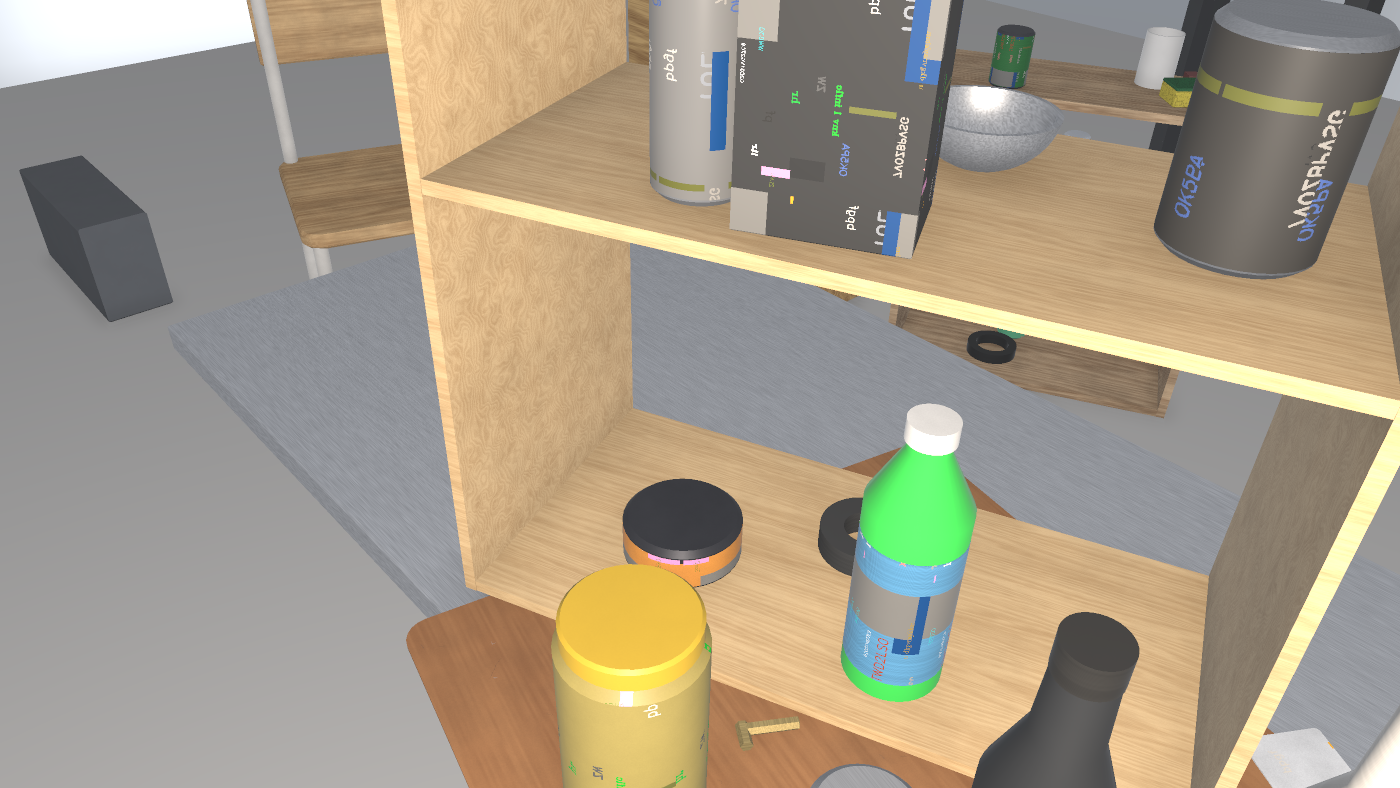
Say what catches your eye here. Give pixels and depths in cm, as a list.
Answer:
- bowl (996,119): 61.6 cm
- bottle (909,561): 58.5 cm

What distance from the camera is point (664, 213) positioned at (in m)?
0.532

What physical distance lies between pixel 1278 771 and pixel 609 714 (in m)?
0.410

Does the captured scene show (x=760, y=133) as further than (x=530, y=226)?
No

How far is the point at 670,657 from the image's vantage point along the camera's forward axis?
504 millimetres

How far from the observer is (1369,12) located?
1.504ft

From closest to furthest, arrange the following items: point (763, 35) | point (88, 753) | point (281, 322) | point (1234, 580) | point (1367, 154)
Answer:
point (763, 35)
point (1234, 580)
point (281, 322)
point (88, 753)
point (1367, 154)

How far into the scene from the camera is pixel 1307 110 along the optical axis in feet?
1.438

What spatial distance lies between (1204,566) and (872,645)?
30.2 cm

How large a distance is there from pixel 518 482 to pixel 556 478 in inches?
2.28

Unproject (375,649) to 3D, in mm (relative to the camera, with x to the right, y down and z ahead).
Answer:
(-542, 427, 1757)

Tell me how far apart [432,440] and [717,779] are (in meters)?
0.399

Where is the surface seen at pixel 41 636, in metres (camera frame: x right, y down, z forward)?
(-1.105, 0.407, 1.765)

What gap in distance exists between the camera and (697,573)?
0.716 meters

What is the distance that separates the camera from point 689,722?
53.1 centimetres

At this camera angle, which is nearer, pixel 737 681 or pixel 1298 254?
pixel 1298 254

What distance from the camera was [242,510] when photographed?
203.7cm

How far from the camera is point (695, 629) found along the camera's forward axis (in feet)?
1.703
